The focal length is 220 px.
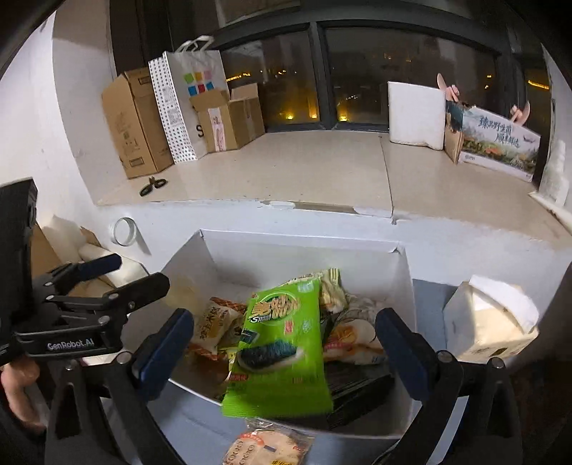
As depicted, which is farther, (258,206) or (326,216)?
(258,206)

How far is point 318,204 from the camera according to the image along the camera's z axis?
30.4 centimetres

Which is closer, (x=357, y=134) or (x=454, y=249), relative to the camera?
(x=454, y=249)

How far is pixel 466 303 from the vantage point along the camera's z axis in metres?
0.194

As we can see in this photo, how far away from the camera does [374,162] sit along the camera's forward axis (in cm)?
40.1

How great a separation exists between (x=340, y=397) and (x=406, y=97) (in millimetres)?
628

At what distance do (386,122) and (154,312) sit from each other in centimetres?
83.0

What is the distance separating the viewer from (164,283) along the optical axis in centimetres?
14.4

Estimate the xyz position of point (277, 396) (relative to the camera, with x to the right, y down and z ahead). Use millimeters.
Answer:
(-3, 100, 123)

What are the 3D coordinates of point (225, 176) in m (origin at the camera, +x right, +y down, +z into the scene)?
(-0.123, -0.154, 0.449)

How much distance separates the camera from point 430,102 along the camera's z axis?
0.374 meters

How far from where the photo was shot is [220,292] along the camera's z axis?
363mm

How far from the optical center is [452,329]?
8.51 inches

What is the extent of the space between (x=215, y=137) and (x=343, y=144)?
0.397 m

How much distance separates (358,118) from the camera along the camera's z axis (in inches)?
25.60

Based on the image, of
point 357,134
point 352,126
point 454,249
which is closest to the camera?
point 454,249

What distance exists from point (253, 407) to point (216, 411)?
0.147 m

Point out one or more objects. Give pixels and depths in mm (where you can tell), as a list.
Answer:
- green packet [283, 343]: 161 mm
- cream carton [493, 317]
